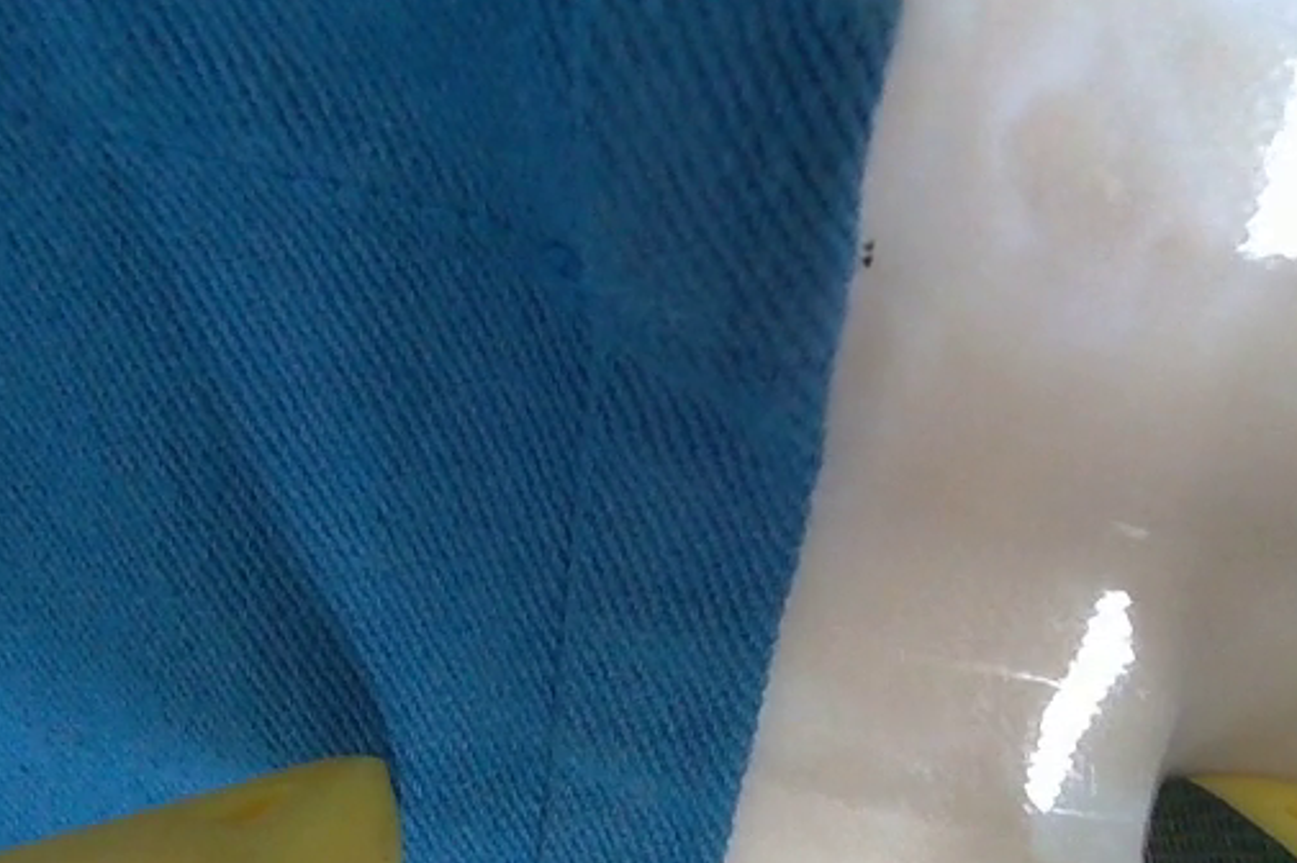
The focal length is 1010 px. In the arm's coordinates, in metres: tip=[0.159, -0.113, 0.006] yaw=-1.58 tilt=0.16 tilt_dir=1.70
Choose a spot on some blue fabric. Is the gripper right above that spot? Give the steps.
Blue fabric: pixel (407, 188)
Where the gripper would land: (789, 796)
Error right in the picture ≈ -0.028 m
Error up in the picture ≈ 0.057 m
Picture right, in the arm's axes = (cos(yaw), sin(yaw)) = (cos(-1.58), sin(-1.58)) = (-0.009, -1.000)
Picture up, in the arm's axes = (-sin(yaw), cos(yaw)) = (1.000, -0.009)
Move = error right × picture right + error up × picture up = -0.028 × (-0.009, -1.000) + 0.057 × (1.000, -0.009) = (0.057, 0.027) m
New position = tip + move = (0.159, -0.113) + (0.057, 0.027) = (0.216, -0.086) m
Distance to move = √(0.057² + 0.027²) = 0.063 m
Lined up (within 0.02 m)? 0.063 ≥ 0.02, so no
